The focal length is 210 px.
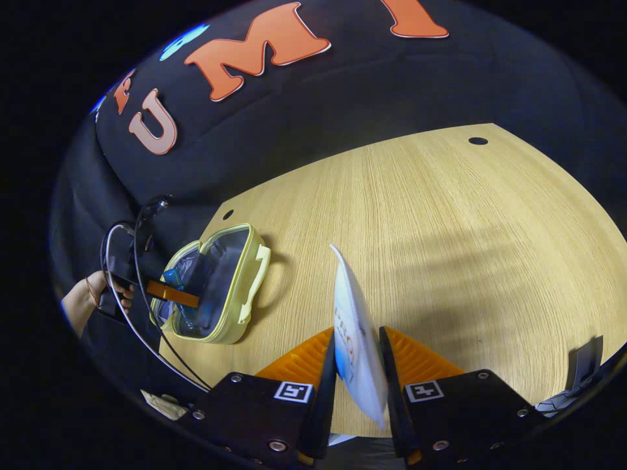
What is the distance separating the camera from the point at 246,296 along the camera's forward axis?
13.06 inches

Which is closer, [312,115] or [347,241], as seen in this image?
[347,241]

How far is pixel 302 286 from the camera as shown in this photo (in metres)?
0.35

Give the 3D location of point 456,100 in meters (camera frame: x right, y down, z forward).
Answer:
(0.365, -0.438, 0.359)

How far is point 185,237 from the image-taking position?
2.970 feet

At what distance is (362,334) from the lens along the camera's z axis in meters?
0.09

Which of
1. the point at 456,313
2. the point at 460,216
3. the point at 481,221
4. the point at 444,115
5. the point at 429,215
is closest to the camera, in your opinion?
the point at 456,313

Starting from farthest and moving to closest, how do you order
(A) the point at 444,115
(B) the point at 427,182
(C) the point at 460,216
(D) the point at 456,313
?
(A) the point at 444,115 → (B) the point at 427,182 → (C) the point at 460,216 → (D) the point at 456,313

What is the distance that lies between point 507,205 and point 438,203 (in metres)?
0.13

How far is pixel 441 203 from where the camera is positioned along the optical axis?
0.32 m

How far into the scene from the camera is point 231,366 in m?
0.30

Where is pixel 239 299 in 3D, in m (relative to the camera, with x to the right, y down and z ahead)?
(-0.127, 0.118, 0.317)

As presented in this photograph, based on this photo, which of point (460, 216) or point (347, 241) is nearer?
point (460, 216)

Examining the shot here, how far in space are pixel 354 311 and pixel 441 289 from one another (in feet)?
0.63

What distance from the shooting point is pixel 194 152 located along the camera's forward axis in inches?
23.03

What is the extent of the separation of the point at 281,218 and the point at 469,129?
2.021 feet

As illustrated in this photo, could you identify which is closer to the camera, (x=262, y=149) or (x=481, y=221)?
(x=481, y=221)

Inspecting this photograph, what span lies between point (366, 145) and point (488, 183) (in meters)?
0.39

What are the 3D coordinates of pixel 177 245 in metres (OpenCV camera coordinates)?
(-0.721, 0.050, 0.924)

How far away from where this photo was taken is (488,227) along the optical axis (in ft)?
0.78

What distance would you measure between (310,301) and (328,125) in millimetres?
510

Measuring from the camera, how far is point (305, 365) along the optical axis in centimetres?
9.0

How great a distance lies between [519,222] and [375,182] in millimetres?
322
